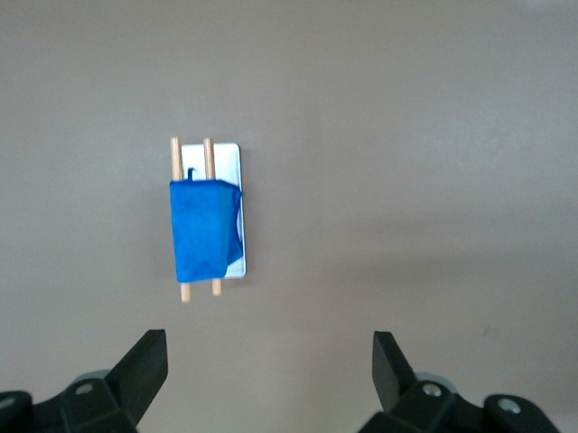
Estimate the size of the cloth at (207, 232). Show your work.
Actual span: about 14.5 cm
Edge pixels: (204, 180), (211, 278)
Span in pixels = sqrt((211 - 204)^2 + (278 - 180)^2) = 98 px
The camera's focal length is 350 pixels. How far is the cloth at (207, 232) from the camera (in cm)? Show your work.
Depth = focal length * actual span / span in pixels = 350 * 14.5 / 98 = 51.8 cm
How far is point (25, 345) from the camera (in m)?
0.654
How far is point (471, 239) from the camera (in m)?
0.626
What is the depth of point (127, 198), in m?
0.627
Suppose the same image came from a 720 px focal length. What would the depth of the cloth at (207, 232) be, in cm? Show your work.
Depth = focal length * actual span / span in pixels = 720 * 14.5 / 98 = 106.5 cm
